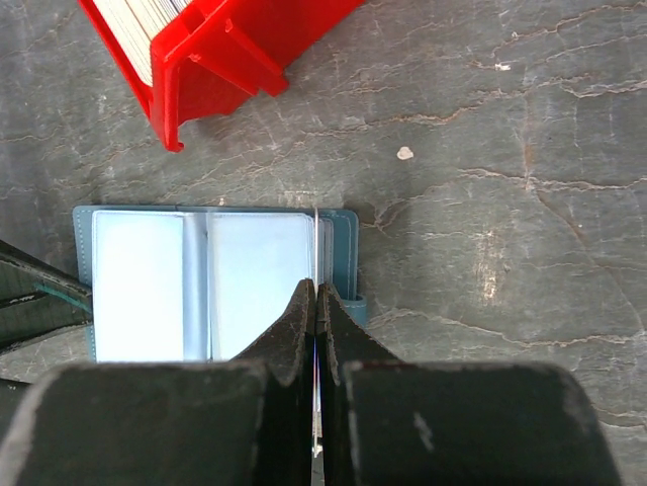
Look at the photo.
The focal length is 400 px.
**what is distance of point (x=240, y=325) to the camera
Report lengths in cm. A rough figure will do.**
20

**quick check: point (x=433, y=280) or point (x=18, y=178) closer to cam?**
point (x=433, y=280)

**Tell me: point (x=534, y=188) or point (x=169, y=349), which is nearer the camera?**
point (x=534, y=188)

